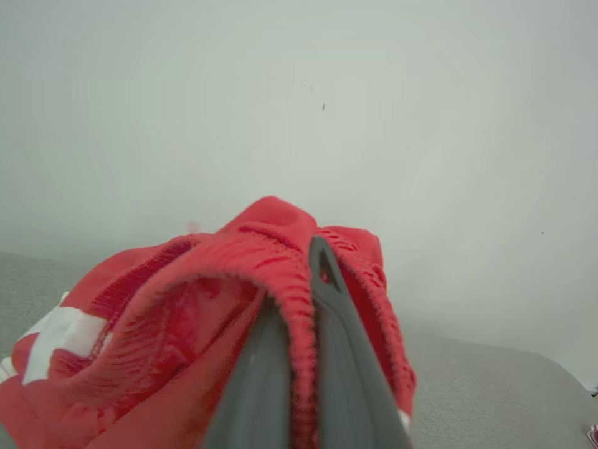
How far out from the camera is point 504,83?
1.445 ft

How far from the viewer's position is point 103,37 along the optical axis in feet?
1.136

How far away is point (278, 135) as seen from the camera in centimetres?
43.8

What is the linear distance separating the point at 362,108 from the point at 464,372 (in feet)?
1.435

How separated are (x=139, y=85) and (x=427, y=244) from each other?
539 millimetres

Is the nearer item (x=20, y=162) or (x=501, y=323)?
(x=20, y=162)

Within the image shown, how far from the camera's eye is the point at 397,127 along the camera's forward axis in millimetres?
456

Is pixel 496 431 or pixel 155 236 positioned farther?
pixel 155 236

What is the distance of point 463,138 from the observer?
0.482m

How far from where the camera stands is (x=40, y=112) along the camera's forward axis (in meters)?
0.380

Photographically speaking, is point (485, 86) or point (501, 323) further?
point (501, 323)

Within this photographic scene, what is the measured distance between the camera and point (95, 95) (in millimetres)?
379

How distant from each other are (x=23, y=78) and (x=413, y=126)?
520mm

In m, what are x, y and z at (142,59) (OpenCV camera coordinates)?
(-0.190, -0.201, 0.364)

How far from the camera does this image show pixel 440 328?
748mm

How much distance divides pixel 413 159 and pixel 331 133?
0.147 m

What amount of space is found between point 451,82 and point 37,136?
1.877 feet

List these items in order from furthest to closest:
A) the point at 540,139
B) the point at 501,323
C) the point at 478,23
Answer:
the point at 501,323
the point at 540,139
the point at 478,23

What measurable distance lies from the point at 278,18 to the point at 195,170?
0.230 metres

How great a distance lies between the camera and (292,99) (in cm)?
41.4

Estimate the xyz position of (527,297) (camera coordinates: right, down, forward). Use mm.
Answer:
(551, 176, 730)

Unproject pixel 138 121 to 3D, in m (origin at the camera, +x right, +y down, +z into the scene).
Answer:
(-0.213, -0.137, 0.403)

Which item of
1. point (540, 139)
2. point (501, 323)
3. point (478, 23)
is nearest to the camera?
point (478, 23)
